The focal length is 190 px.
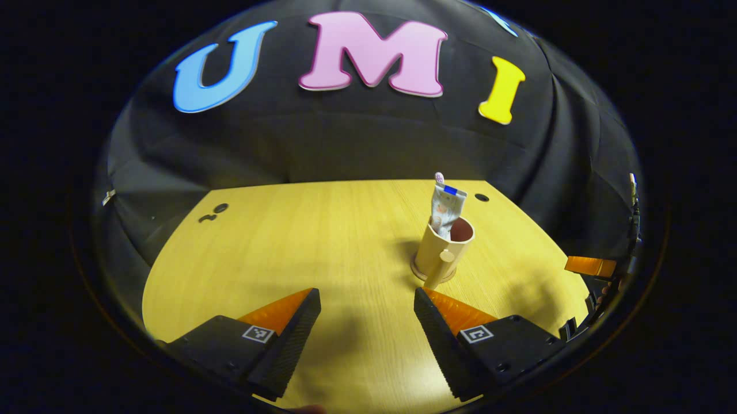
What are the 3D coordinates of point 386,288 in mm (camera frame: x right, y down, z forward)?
(32, 148, 285)

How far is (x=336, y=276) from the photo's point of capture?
30.2 centimetres

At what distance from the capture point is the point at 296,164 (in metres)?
0.469

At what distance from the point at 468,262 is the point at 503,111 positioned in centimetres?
51.7

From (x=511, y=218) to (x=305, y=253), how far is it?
0.593 m

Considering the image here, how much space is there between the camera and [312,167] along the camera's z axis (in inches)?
19.08

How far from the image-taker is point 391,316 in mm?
241

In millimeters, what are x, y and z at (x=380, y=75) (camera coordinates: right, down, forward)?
(28, -343, 301)

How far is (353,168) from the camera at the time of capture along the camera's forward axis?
504mm

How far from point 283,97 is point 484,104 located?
52.8 centimetres

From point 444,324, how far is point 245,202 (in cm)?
57.9

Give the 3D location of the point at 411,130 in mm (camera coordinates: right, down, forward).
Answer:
(113, -237, 424)

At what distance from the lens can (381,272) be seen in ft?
1.035

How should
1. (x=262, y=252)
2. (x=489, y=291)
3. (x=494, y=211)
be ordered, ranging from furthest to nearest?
(x=494, y=211), (x=262, y=252), (x=489, y=291)

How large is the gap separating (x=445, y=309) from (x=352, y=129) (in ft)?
1.446

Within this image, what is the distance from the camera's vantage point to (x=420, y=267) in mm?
305

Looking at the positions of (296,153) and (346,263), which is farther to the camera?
(296,153)

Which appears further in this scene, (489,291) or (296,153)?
(296,153)

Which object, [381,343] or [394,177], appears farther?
[394,177]

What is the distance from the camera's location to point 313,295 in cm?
12.9

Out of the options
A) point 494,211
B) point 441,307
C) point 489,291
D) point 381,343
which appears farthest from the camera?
point 494,211

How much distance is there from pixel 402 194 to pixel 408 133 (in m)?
0.205

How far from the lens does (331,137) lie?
0.420m
